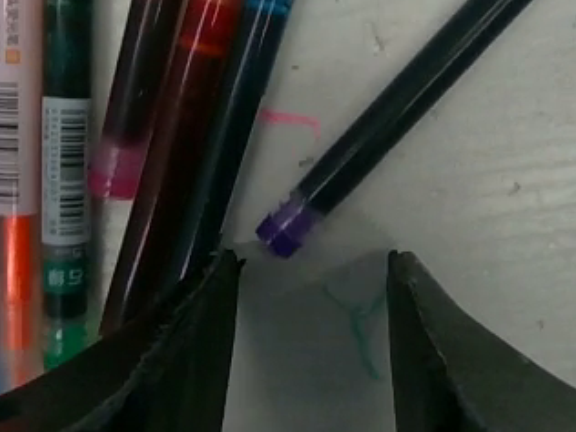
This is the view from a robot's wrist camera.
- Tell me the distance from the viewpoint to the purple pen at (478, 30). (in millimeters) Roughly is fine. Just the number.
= 137
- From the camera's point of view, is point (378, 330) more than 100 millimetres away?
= yep
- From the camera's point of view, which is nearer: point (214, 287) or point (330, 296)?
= point (214, 287)
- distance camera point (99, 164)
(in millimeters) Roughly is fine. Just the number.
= 146
